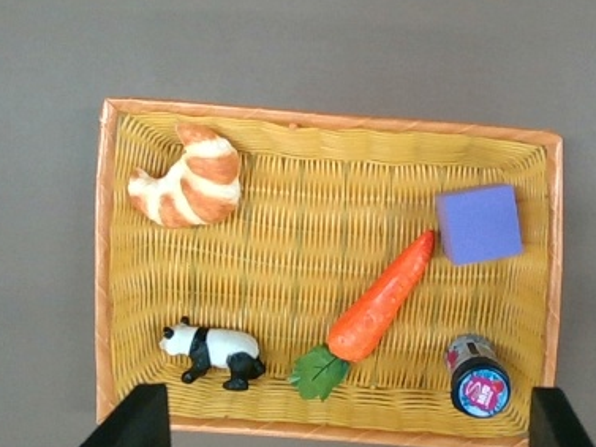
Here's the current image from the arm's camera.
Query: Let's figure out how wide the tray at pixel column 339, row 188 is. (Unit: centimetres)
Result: 28 centimeters
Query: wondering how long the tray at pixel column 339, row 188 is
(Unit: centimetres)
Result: 40 centimeters
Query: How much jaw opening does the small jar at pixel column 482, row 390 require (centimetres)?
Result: 4 centimeters
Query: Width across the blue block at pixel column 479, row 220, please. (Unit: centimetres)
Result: 7 centimeters
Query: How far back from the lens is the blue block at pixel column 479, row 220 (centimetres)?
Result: 52 centimeters
